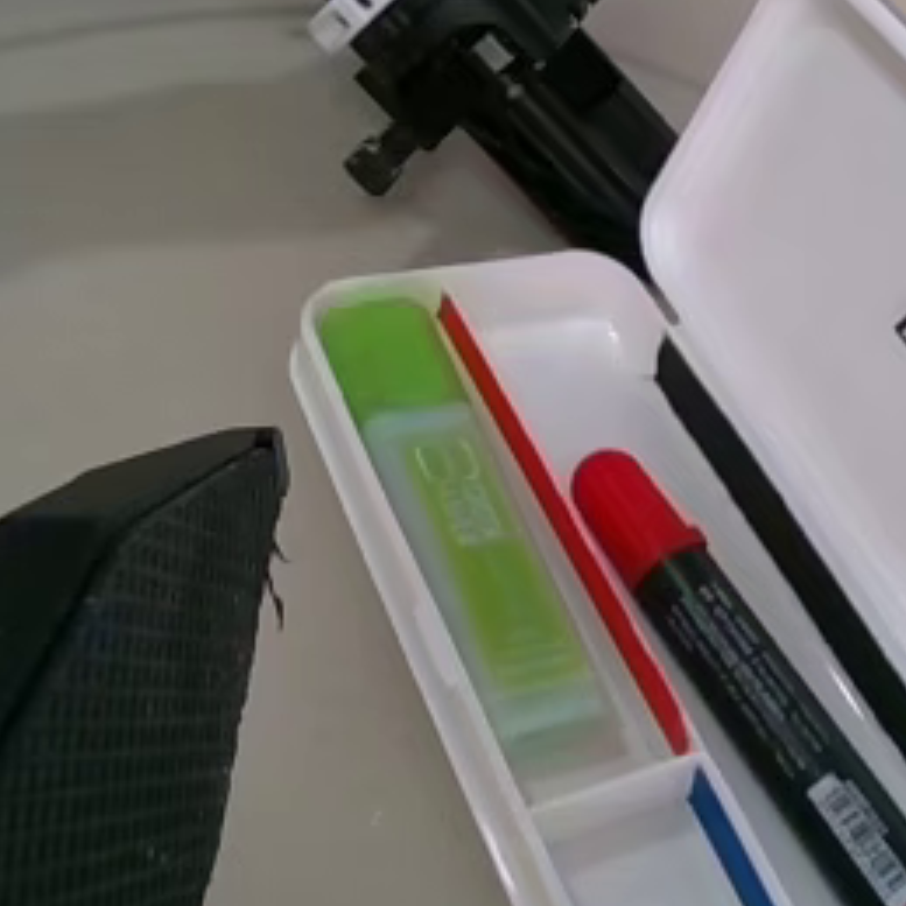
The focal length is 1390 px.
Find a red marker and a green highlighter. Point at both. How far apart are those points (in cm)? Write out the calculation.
Red marker: pixel (774, 704), depth: about 27.0 cm
Green highlighter: pixel (463, 533), depth: about 28.3 cm
Gap across the image: about 7.0 cm
Depth gap = 28.3 - 27.0 = 1.3 cm
Total distance = sqrt(gap across the image^2 + depth gap^2) = sqrt(7.0^2 + 1.3^2) = 7.1 cm
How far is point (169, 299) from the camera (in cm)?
33.9
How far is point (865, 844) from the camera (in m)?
0.254
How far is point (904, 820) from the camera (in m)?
0.259
